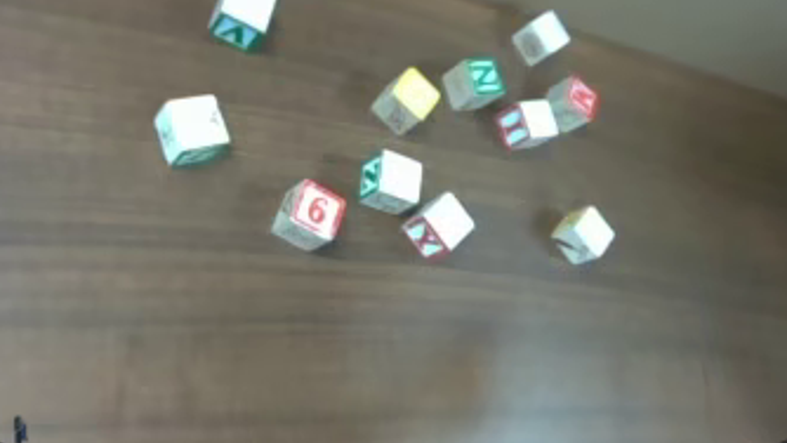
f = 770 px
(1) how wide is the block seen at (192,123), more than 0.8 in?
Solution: Yes.
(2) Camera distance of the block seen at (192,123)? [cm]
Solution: 43.4
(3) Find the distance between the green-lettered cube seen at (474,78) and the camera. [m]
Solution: 0.561
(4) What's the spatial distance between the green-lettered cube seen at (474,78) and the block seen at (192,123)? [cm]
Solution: 22.0
